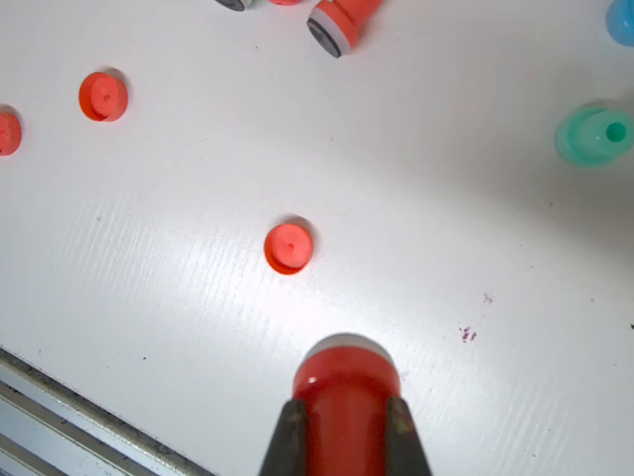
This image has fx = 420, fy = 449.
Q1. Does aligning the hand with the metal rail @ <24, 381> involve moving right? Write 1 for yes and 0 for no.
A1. 0

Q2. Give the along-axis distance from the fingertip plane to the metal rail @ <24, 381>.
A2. 12.3 centimeters

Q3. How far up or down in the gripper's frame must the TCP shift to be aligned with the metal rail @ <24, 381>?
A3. down by 13.1 centimeters

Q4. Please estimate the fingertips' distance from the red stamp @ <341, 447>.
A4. 1.7 centimeters

